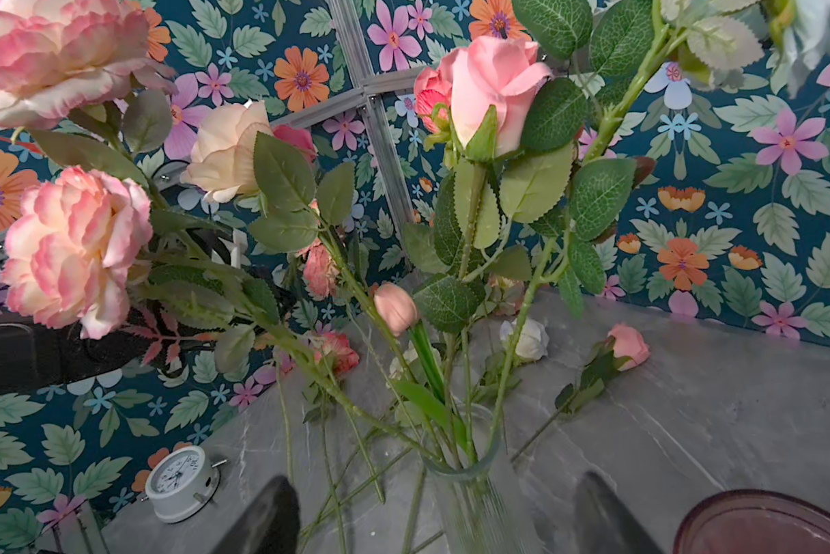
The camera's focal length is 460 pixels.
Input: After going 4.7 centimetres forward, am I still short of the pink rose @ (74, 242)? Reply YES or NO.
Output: YES
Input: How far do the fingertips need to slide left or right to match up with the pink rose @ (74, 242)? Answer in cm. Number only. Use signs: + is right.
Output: -14.1
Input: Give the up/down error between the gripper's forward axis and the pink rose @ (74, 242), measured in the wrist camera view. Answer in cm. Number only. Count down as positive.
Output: -0.4
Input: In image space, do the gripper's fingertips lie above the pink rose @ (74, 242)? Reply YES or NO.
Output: NO
